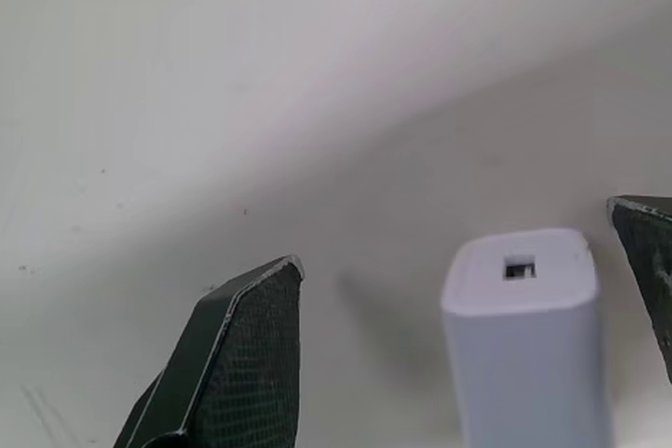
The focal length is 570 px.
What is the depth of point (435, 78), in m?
0.10
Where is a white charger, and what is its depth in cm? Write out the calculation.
Location: (520, 296)
Edge pixels: (455, 381), (602, 362)
Apparent span = sqrt((602 - 455)^2 + (381 - 362)^2) = 148 px
Actual span: about 2.2 cm
Depth = focal length * actual span / apparent span = 570 * 2.2 / 148 = 8.5 cm
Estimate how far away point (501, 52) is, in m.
0.10
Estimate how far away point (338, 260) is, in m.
0.12
